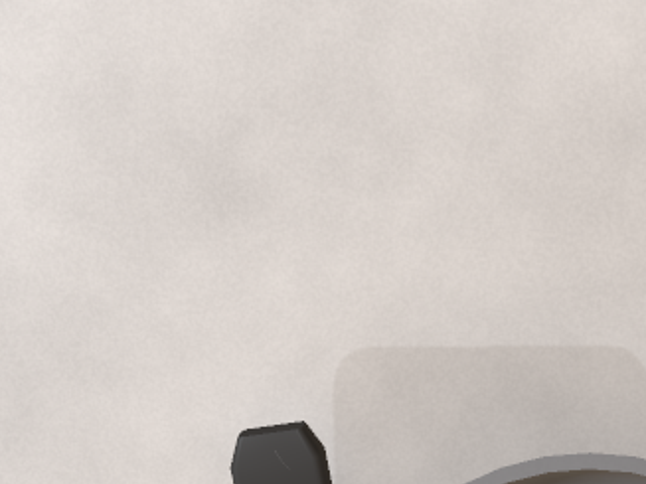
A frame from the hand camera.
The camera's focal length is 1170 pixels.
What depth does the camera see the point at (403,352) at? 23.0 centimetres
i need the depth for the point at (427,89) 22.2 centimetres
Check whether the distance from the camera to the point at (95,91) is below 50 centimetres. yes
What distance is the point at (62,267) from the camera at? 23.9 centimetres
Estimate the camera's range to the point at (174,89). 23.0 centimetres
